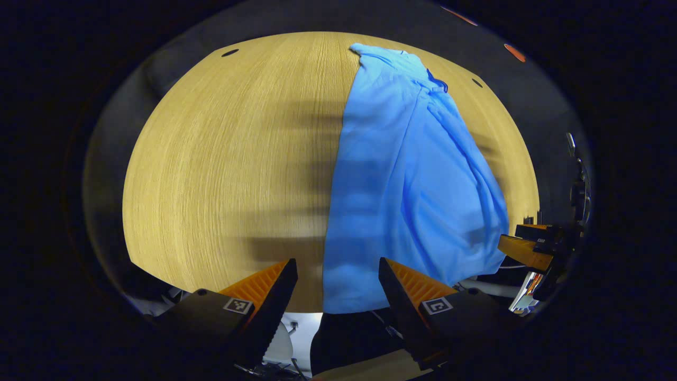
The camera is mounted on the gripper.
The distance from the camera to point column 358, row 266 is 6.9 inches.
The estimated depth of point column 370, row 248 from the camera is 7.1 inches.
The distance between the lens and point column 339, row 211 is 7.3 inches.
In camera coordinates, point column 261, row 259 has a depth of 6.5 inches.
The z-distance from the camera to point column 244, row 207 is 6.8 inches.
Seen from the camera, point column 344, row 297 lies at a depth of 6.6 inches.
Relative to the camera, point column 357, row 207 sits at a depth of 7.4 inches.
